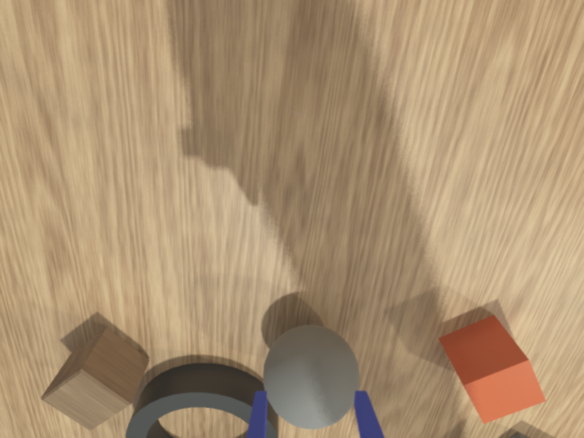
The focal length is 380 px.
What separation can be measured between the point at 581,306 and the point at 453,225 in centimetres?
11.0

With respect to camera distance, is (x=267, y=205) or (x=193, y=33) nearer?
(x=193, y=33)

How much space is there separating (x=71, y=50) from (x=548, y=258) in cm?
27.9

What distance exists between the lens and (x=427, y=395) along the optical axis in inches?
10.76

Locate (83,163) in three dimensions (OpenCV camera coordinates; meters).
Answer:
(-0.108, -0.029, 0.195)

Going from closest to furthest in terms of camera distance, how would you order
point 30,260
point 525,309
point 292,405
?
1. point 292,405
2. point 30,260
3. point 525,309

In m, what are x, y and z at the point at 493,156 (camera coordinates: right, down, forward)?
(0.106, -0.033, 0.198)

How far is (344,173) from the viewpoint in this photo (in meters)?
0.200

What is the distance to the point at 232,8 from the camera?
0.167m

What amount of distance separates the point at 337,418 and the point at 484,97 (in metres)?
0.183

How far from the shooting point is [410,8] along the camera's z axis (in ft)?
0.552

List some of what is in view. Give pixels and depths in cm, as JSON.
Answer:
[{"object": "cube", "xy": [97, 380], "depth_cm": 21.2}, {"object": "ball", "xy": [311, 376], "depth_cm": 19.6}, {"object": "block", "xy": [492, 369], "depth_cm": 21.4}]

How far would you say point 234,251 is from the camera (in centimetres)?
21.9

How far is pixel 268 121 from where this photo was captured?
188 millimetres

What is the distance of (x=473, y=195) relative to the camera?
0.680 ft

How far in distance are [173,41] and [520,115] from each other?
0.565 ft

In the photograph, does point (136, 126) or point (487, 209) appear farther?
point (487, 209)

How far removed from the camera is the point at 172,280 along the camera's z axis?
0.743ft
